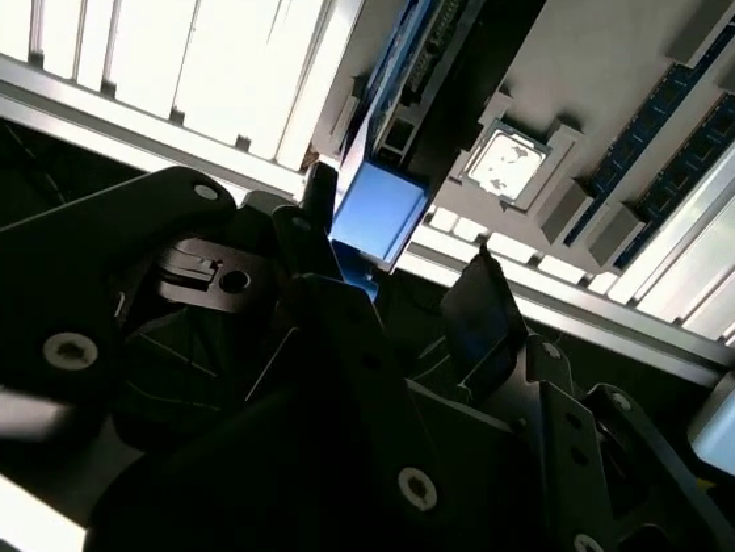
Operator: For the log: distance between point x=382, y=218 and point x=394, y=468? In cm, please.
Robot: 9.6cm
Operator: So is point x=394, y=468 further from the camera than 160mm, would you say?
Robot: nope
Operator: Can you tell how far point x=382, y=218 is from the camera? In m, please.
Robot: 0.152m
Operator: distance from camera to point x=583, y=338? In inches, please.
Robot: 14.9in
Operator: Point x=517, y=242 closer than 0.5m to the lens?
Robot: yep
